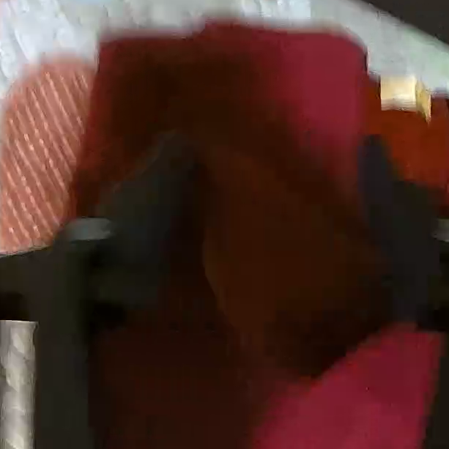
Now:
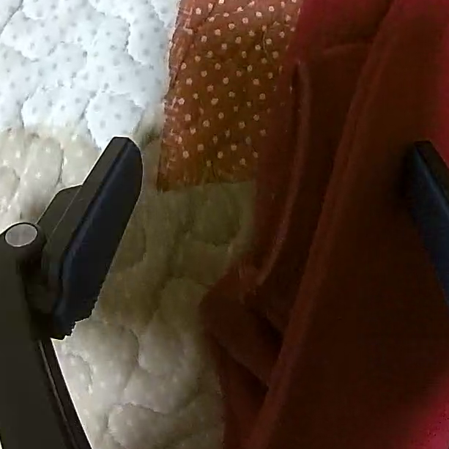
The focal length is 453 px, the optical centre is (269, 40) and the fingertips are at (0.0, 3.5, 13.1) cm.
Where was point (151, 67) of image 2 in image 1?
out of view
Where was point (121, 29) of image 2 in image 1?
out of view
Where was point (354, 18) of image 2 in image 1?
[132, 118]
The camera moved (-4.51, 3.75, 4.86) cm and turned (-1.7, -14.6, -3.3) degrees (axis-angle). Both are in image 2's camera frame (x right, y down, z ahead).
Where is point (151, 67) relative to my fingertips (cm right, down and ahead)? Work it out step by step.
In image 1: out of view, so can't triangulate
Depth ≈ 14.3 cm
Right of the camera = (x - centre x) · depth / focal length = (151 - 269) · 14.3 / 453 = -3.7 cm
Down from the camera = (y - centre y) · depth / focal length = (67 - 40) · 14.3 / 453 = 0.9 cm
From the fingertips = (right, down, depth) - fingertips = (-3.7, 0.9, 14.3) - (0.0, 3.5, 13.1) = (-3.7, -2.6, 1.2) cm
Between the fingers? no
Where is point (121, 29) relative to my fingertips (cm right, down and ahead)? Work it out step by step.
In image 1: out of view, so can't triangulate
Depth ≈ 14.5 cm
Right of the camera ≈ -4.9 cm
Down from the camera ≈ -0.3 cm
From the fingertips = (right, down, depth) - fingertips = (-4.9, -0.3, 14.5) - (0.0, 3.5, 13.1) = (-4.9, -3.8, 1.4) cm
Between the fingers? no
